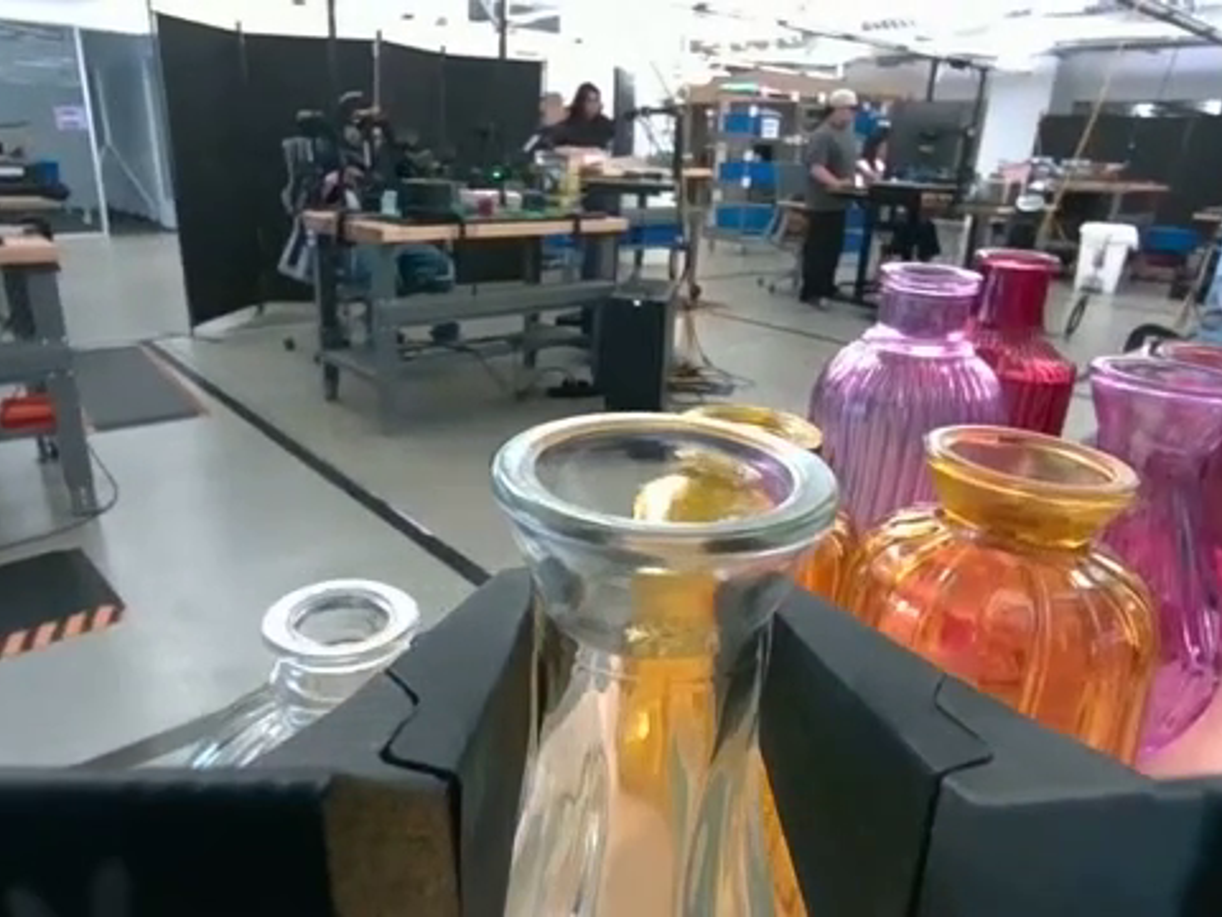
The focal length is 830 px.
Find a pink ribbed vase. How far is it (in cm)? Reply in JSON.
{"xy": [907, 383], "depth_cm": 24.8}
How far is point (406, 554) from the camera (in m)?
2.46
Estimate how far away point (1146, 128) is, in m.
4.94
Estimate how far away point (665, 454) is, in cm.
10.3
